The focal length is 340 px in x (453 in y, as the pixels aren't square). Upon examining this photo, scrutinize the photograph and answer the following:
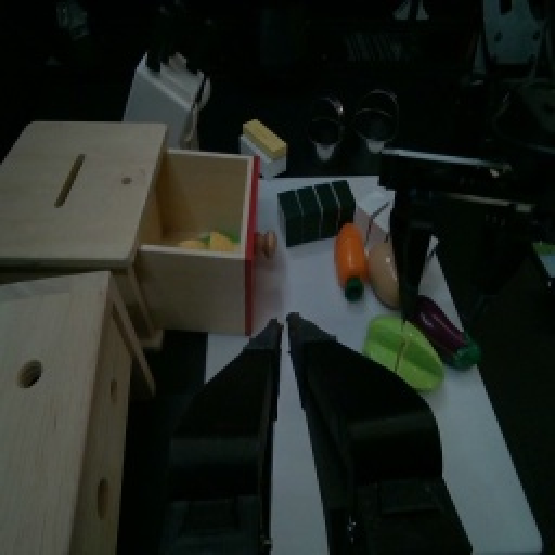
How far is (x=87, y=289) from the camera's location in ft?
0.77

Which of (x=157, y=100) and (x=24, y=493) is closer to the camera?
(x=24, y=493)

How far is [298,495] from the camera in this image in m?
0.28

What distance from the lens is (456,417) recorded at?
315 mm

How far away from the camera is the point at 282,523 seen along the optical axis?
0.885 ft

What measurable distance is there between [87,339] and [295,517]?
187 millimetres

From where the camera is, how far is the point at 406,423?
73 millimetres

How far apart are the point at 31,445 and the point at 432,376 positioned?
0.995 feet

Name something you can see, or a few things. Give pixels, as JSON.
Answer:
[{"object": "pale wooden boxes", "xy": [131, 217]}]

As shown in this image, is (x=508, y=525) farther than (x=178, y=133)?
No

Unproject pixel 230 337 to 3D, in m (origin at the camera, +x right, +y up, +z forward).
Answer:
(-0.049, -0.044, 0.352)

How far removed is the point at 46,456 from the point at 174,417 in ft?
0.43

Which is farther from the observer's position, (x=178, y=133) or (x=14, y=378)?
(x=178, y=133)

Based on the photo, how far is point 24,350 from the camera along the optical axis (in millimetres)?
211

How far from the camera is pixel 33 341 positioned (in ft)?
0.70

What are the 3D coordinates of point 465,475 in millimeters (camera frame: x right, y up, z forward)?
(160, -127, 290)

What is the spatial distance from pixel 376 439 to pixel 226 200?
1.109ft

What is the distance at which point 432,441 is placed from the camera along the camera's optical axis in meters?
0.07
